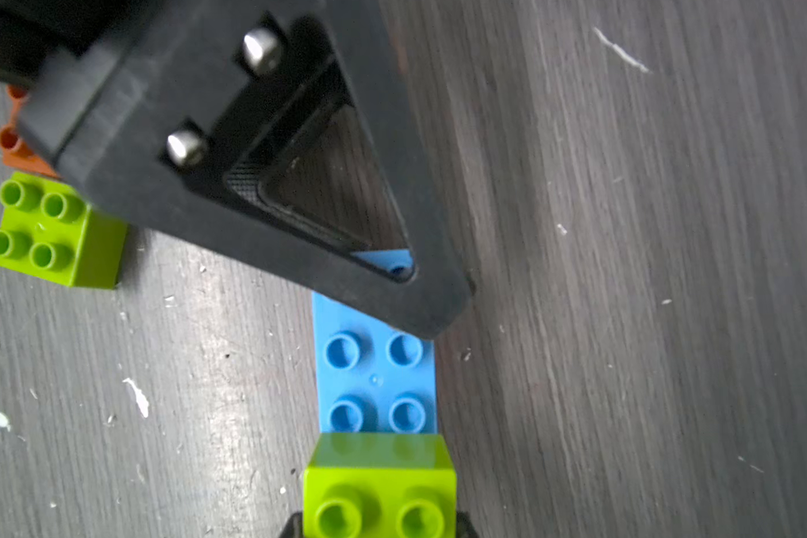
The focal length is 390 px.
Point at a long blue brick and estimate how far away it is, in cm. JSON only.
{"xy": [373, 375], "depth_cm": 10.4}
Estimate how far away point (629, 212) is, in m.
0.14
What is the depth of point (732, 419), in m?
0.13
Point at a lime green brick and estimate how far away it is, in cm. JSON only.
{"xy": [380, 537], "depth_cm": 8.0}
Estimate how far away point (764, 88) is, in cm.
13.1
